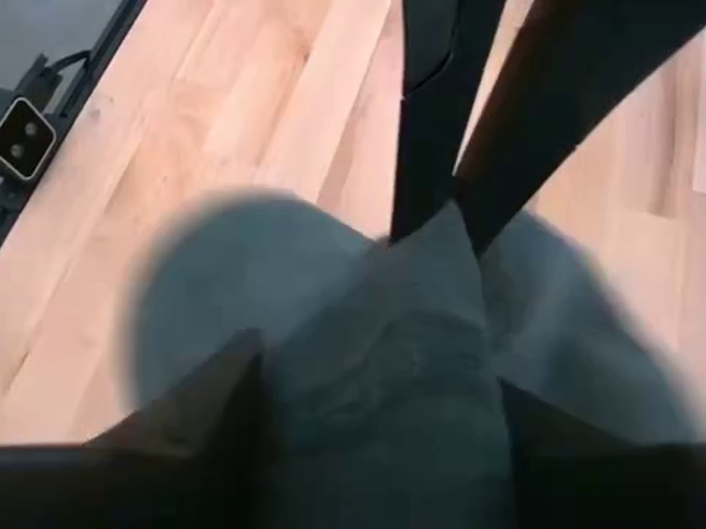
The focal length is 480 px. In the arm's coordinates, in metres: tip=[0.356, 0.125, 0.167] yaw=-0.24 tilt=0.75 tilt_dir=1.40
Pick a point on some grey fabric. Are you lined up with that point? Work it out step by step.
Grey fabric: at (396, 369)
Spot straight below the gripper: (334, 348)
Error right in the image ≈ 0.009 m
Error up in the image ≈ -0.011 m
Image right, in the arm's axes = (cos(yaw), sin(yaw)) = (cos(-0.24), sin(-0.24)) = (0.971, -0.238)
Image up, in the arm's axes = (-sin(yaw), cos(yaw)) = (0.238, 0.971)
Move = error right × image right + error up × image up = 0.009 × (0.971, -0.238) + (-0.011) × (0.238, 0.971) = (0.006, -0.013) m
Goal = tip + move = (0.356, 0.125) + (0.006, -0.013) = (0.362, 0.112) m
Length of the move = √(0.006² + (-0.013)²) = 0.014 m
Lined up (within 0.02 m)? 0.014 < 0.02, so yes
